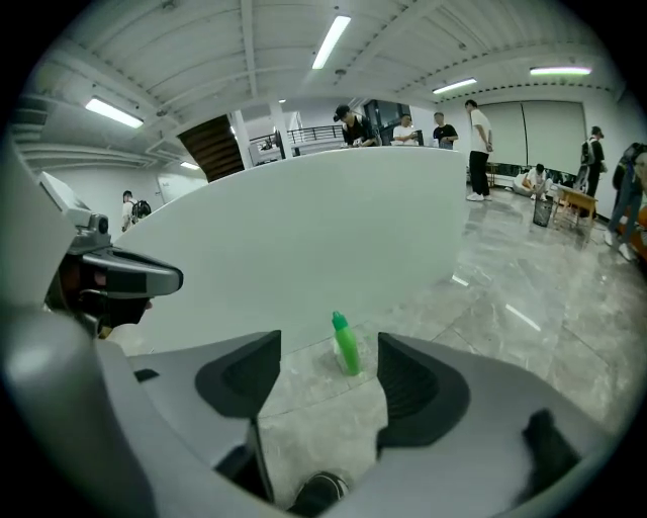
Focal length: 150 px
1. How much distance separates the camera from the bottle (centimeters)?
32.3
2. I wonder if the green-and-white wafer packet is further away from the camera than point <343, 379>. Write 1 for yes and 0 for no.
Not in frame.
